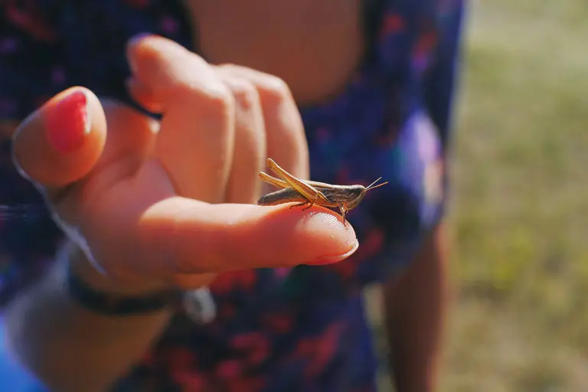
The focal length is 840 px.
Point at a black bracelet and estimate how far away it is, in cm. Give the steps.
Pixel: (119, 301)
Opposite edges: (68, 292), (178, 302)
Apparent span = √((178 − 68)² + (302 − 292)²) = 110 px
True span ≈ 5.2 cm
Distance from the camera = focal length × true span ÷ apparent span = 840 × 5.2 ÷ 110 = 39.7 cm
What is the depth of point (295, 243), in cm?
30.5
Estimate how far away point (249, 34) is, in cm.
50.3
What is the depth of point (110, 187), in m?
0.33
